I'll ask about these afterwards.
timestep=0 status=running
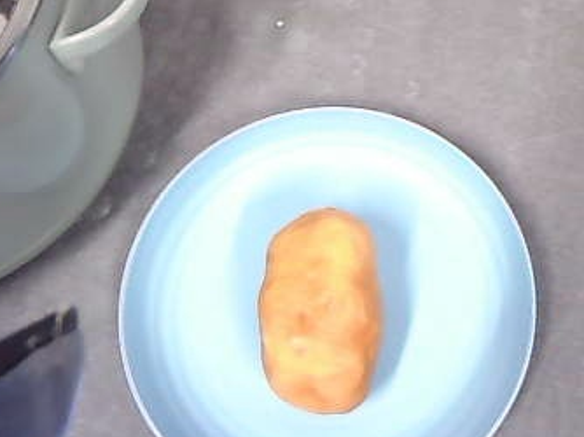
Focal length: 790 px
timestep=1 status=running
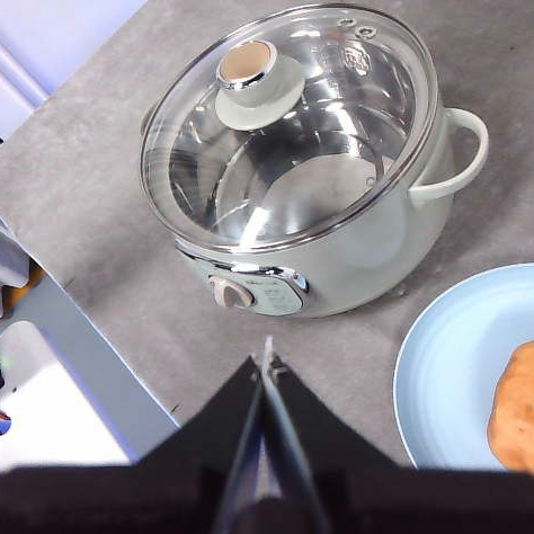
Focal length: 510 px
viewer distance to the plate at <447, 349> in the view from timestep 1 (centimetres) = 39.3
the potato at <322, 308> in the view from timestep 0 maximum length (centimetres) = 9.1
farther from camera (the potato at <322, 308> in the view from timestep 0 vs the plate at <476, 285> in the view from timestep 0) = plate
